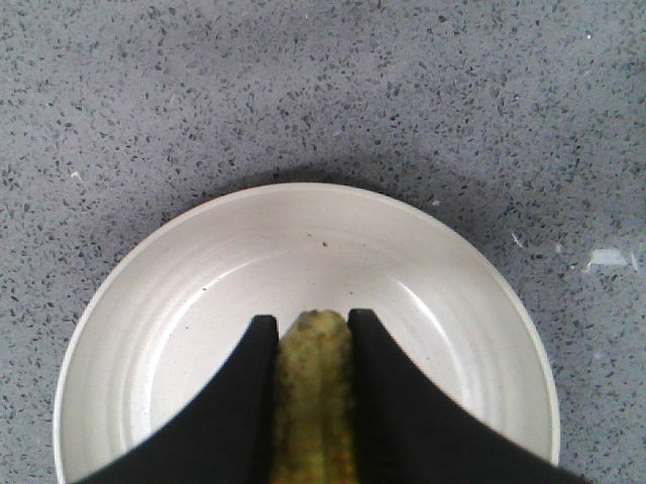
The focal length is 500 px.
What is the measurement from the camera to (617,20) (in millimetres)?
223

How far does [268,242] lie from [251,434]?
0.143 metres

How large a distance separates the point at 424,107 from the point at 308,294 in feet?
0.317

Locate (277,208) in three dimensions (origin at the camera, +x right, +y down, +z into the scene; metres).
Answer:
(-0.014, -0.005, 0.202)

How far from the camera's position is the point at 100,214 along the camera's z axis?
21.4cm

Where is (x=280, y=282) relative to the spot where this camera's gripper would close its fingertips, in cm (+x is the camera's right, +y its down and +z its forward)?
(-1.4, -0.3, 9.5)

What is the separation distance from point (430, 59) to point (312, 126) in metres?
0.060

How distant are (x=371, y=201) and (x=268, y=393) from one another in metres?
0.125

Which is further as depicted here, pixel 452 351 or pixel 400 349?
pixel 452 351

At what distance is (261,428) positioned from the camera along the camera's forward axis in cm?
7.1

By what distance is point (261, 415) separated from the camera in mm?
75

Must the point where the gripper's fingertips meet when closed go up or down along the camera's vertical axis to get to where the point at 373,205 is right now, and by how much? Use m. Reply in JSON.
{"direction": "up", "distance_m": 0.036}

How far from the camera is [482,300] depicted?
201mm

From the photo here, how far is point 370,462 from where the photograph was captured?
62mm

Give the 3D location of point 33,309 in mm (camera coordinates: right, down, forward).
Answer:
(-121, 38, 218)

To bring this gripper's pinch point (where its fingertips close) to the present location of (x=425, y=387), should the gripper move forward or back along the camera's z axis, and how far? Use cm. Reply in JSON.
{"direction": "back", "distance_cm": 3.8}

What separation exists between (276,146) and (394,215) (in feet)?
0.193

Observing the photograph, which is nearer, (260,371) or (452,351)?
(260,371)

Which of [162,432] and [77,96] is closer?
[162,432]

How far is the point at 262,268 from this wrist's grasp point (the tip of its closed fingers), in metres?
0.097

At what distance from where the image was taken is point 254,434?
7.1cm

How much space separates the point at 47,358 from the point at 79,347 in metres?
0.033

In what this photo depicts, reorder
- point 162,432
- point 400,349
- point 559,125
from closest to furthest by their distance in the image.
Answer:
point 162,432 → point 400,349 → point 559,125

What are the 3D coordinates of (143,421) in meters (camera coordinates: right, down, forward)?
(-0.072, 0.086, 0.216)

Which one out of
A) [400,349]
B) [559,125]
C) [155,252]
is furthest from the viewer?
[559,125]

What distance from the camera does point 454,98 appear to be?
0.220m

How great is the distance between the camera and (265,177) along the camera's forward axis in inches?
8.43
